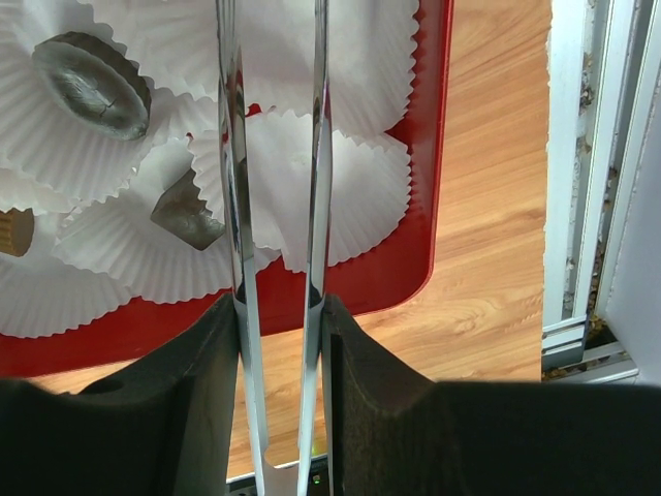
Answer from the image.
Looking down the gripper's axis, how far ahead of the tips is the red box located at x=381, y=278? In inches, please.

0.9

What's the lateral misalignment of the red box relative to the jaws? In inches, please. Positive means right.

1.5

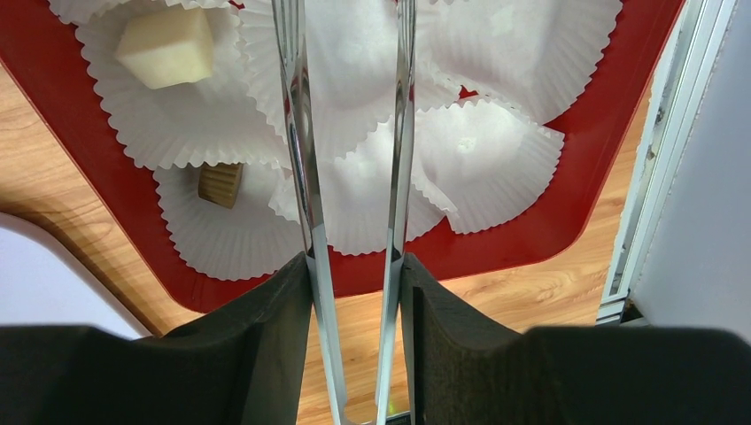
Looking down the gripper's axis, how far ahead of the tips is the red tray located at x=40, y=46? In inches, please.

0.8

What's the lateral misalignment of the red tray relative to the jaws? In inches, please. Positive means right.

-3.4

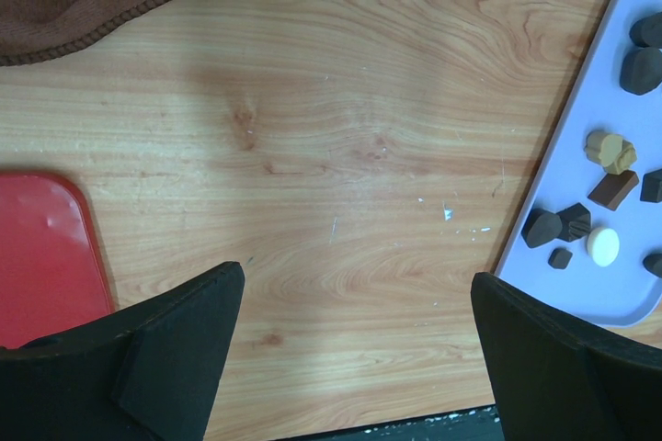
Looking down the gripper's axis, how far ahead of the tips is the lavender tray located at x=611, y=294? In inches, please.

5.2

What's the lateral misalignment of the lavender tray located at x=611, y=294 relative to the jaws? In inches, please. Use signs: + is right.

10.5

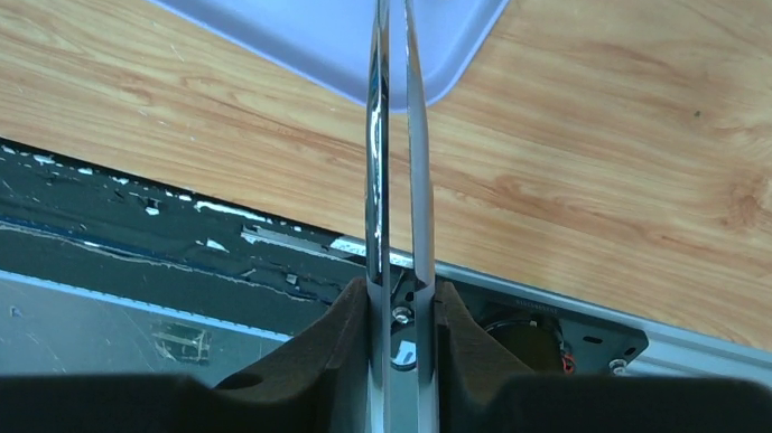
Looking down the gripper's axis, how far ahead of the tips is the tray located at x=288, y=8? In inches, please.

5.3

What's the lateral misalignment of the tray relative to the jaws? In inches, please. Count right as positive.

-2.2

